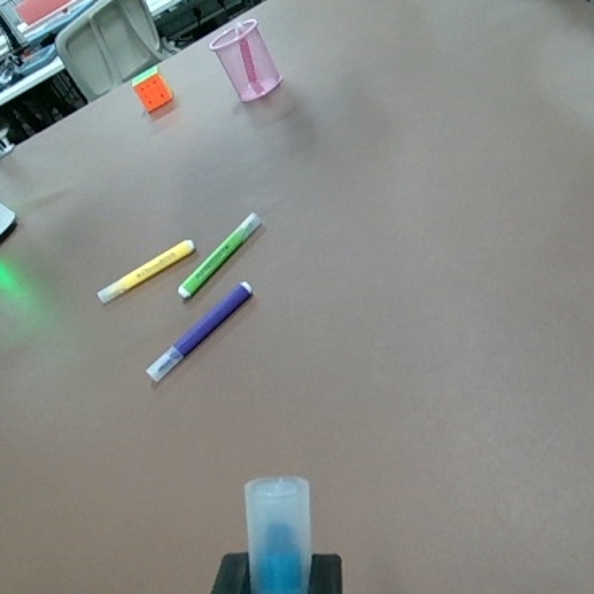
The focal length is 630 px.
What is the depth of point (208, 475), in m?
0.474
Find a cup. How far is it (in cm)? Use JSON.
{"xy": [242, 52], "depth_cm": 100.1}
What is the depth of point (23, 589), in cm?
47.4
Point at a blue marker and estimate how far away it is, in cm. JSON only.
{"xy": [277, 499], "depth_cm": 14.7}
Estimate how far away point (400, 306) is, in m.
0.517
